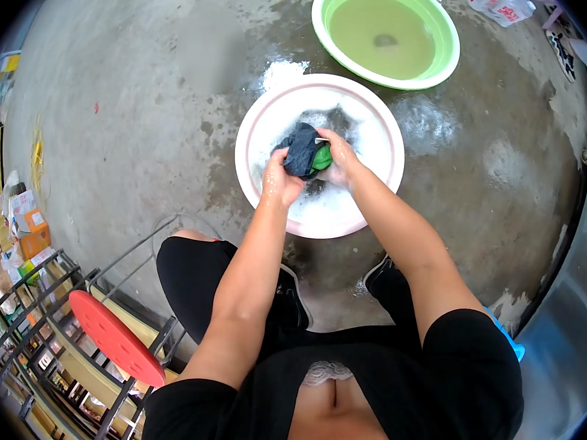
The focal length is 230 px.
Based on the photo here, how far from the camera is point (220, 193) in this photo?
0.64m

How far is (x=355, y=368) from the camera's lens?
0.718 feet

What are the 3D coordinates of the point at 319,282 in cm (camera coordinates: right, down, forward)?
(8.3, 20.2, 70.3)

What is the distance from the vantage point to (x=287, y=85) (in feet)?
1.37

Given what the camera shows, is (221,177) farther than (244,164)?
Yes

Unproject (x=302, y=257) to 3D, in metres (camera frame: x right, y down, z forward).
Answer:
(0.026, 0.112, 0.671)

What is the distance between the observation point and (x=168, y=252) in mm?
383

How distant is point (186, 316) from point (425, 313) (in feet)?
1.38

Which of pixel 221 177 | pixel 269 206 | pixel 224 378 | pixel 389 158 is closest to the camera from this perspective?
pixel 224 378

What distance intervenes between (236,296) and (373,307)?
23.08 inches

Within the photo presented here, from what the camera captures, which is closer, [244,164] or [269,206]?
[269,206]

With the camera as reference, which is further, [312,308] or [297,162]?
[312,308]

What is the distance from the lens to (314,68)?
1.572 feet

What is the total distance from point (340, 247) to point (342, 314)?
28.9 cm

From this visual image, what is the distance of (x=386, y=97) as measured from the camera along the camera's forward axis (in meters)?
0.50

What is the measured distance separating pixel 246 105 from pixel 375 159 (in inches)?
14.25

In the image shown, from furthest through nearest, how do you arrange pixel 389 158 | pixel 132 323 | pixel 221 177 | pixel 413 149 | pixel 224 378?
pixel 132 323, pixel 221 177, pixel 413 149, pixel 389 158, pixel 224 378

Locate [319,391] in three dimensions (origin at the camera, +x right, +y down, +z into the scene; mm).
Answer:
(28, 192, 198)

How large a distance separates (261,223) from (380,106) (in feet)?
1.06

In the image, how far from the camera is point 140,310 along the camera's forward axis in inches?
41.16

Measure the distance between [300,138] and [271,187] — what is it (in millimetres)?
112

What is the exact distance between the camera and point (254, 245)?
1.168ft

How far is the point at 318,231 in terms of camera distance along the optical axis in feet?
1.66
